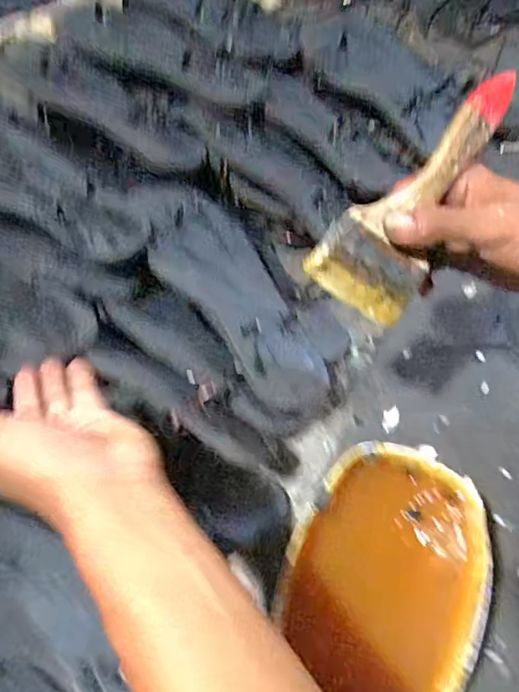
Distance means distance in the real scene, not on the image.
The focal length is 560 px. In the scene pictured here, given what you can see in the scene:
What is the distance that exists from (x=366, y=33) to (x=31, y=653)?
2.515 ft

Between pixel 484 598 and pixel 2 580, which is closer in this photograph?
pixel 484 598

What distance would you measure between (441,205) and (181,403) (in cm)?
29.0

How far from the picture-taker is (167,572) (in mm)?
270

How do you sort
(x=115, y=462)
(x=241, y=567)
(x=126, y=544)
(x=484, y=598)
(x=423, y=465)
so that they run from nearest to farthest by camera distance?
(x=126, y=544) < (x=115, y=462) < (x=484, y=598) < (x=423, y=465) < (x=241, y=567)

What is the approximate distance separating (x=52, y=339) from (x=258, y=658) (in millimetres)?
330

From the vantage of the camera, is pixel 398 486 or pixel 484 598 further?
pixel 398 486

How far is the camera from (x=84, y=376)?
15.01 inches

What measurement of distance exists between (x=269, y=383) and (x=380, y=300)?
0.196 meters

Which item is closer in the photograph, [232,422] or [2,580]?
[2,580]

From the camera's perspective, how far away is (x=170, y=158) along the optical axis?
56.9cm

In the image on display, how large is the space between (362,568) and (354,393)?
157mm

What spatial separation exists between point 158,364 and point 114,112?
260mm

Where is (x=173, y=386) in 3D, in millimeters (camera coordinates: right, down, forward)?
(-77, 36, 510)

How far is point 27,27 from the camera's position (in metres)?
0.745

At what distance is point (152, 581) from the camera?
266mm

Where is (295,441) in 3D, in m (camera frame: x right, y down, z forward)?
(0.034, 0.089, 0.519)

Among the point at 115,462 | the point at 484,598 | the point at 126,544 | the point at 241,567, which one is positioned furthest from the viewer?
the point at 241,567

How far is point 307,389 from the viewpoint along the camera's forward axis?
0.524 m

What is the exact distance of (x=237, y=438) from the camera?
0.515 meters

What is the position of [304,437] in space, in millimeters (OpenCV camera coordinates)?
(42, 85, 520)

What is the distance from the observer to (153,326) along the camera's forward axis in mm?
510

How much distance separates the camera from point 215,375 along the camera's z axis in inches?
20.18
